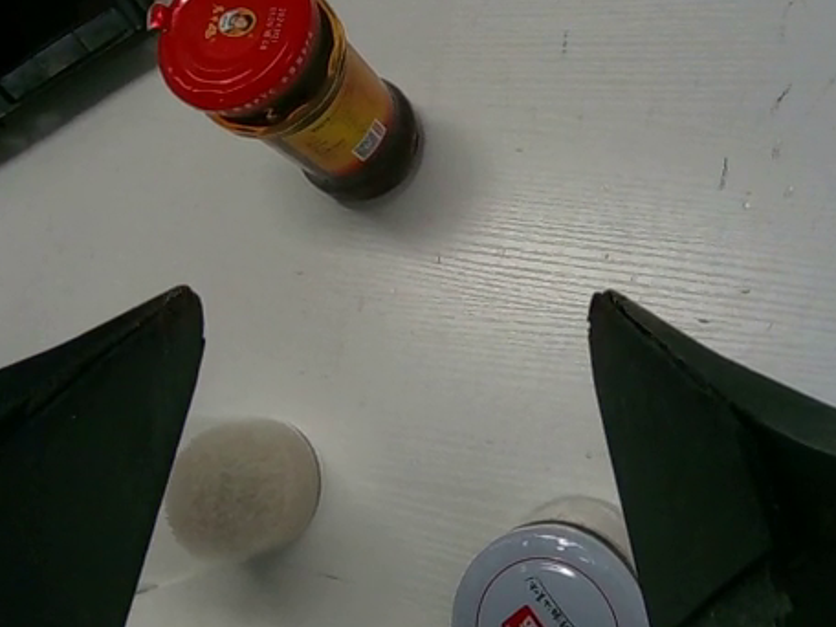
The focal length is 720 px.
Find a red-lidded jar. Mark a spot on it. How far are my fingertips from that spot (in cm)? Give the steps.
Where the fingertips would meet: pixel (395, 303), depth ≈ 14.9 cm
Red-lidded jar: pixel (255, 52), depth ≈ 25.9 cm
Forward = object depth - fingertip depth = 25.9 - 14.9 = 11.0 cm
Right of the fingertips ≈ -5.5 cm
Down from the fingertips ≈ -7.9 cm
Straight-line distance = √(forward² + right² + down²) = √(11.0² + (-5.5)² + (-7.9)²) = 14.6 cm
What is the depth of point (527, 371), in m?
0.333
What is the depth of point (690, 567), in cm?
9.5
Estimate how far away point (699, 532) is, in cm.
9.2
